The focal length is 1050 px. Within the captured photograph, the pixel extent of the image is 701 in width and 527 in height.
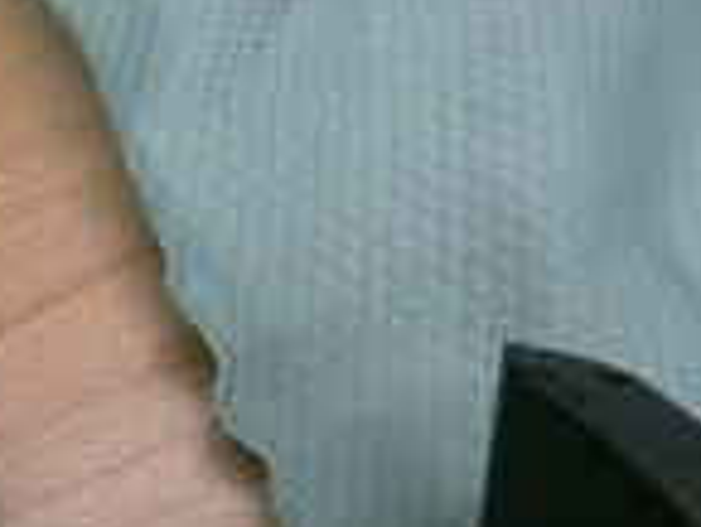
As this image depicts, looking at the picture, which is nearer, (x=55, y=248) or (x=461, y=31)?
(x=55, y=248)

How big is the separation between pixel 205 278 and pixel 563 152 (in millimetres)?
47

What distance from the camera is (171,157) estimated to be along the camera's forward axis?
12.6cm

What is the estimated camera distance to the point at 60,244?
12.2cm

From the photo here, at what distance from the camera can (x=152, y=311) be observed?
0.391ft

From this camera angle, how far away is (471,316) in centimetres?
11.0

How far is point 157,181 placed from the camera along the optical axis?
124 mm

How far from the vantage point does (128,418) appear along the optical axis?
4.35 inches

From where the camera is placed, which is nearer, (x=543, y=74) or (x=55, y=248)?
(x=55, y=248)

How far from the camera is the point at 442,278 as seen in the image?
114mm

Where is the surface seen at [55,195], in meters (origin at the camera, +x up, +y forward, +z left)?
(0.009, 0.126, 0.036)

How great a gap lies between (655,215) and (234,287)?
5.4 cm

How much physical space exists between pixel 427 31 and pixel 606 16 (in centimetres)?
2.5

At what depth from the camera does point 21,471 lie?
10.4cm

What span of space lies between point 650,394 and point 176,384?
1.95 inches

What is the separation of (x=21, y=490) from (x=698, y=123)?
9.9 centimetres

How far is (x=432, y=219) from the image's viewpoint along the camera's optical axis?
0.126m

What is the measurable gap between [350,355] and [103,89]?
0.166 feet

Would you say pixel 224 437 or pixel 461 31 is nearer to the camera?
pixel 224 437

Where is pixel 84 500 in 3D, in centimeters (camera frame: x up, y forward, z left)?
(-2.4, 10.4, 2.7)

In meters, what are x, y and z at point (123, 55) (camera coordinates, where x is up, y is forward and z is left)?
(0.027, 0.135, 0.029)
